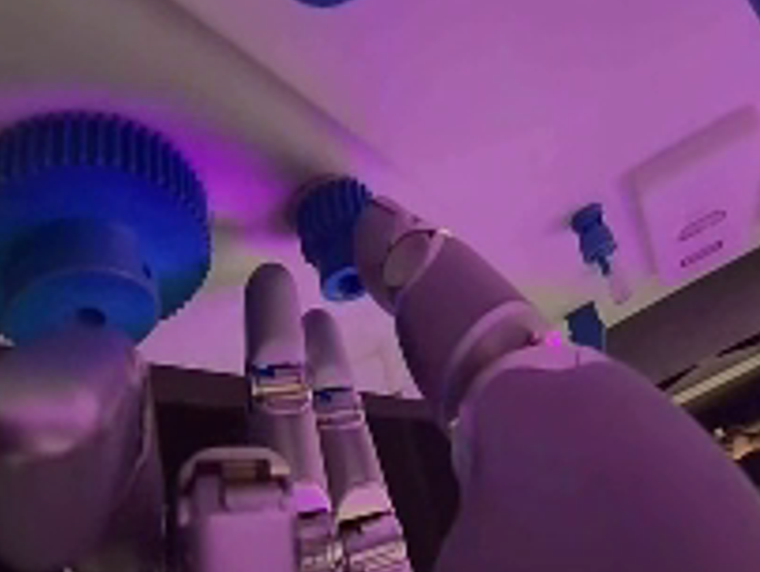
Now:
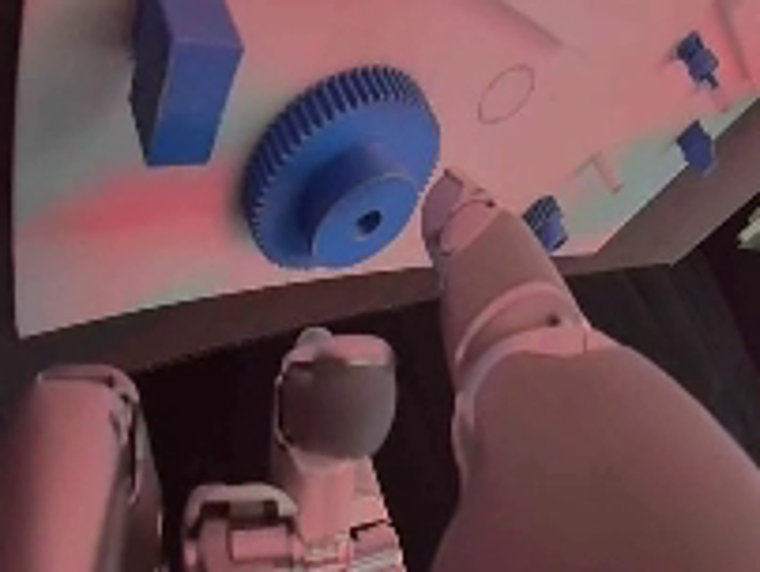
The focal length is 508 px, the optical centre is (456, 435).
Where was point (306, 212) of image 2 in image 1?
[10, 274]
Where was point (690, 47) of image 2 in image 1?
[587, 219]
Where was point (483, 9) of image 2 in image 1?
[277, 82]
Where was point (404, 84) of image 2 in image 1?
[153, 154]
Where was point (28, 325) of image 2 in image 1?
out of view
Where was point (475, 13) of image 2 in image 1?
[266, 84]
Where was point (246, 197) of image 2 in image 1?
out of view
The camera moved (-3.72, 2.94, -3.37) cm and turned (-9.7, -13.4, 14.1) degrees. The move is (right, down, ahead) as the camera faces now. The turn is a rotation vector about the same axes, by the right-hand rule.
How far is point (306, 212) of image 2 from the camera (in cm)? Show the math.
Same point in image 1: (10, 274)
Lens distortion: too large to triangulate
Depth by eye ≈ 12.9 cm
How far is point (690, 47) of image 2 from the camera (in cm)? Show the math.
Same point in image 1: (587, 219)
Lens distortion: too large to triangulate
Depth by eye ≈ 18.5 cm
